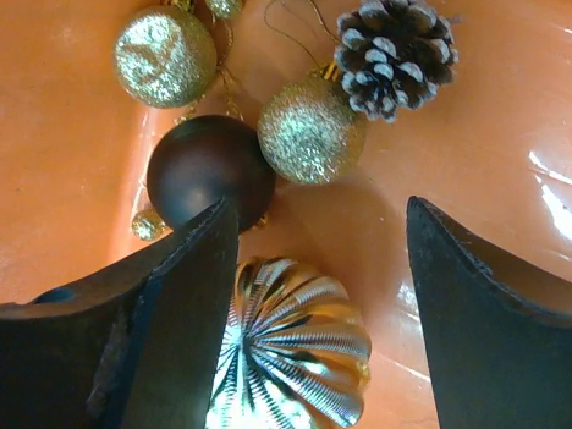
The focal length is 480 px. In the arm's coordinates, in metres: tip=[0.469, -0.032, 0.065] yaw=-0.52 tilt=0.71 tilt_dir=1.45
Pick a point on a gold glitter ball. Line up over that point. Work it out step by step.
Gold glitter ball: pixel (311, 132)
Where the gripper would land: (359, 170)
Offset right in the image ≈ -0.006 m
Offset up in the image ≈ 0.023 m
Image right, in the arm's axes = (cos(yaw), sin(yaw)) = (cos(-0.52), sin(-0.52)) = (0.868, -0.497)
Image up, in the arm's axes = (-sin(yaw), cos(yaw)) = (0.497, 0.868)
Move = offset right × image right + offset up × image up = -0.006 × (0.868, -0.497) + 0.023 × (0.497, 0.868) = (0.006, 0.023) m
New position = tip + move = (0.469, -0.032) + (0.006, 0.023) = (0.475, -0.009) m
Distance to move = √(0.006² + 0.023²) = 0.024 m
Lined up before moving (within 0.02 m)? 0.024 ≥ 0.02, so no
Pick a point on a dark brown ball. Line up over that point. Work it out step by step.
Dark brown ball: pixel (207, 161)
Where the gripper would land: (359, 170)
Offset right in the image ≈ -0.040 m
Offset up in the image ≈ 0.013 m
Image right, in the arm's axes = (cos(yaw), sin(yaw)) = (cos(-0.52), sin(-0.52)) = (0.868, -0.497)
Image up, in the arm's axes = (-sin(yaw), cos(yaw)) = (0.497, 0.868)
Move = offset right × image right + offset up × image up = -0.040 × (0.868, -0.497) + 0.013 × (0.497, 0.868) = (-0.028, 0.031) m
New position = tip + move = (0.469, -0.032) + (-0.028, 0.031) = (0.441, -0.001) m
Distance to move = √((-0.028)² + 0.031²) = 0.042 m
Lined up before moving (within 0.02 m)? 0.042 ≥ 0.02, so no
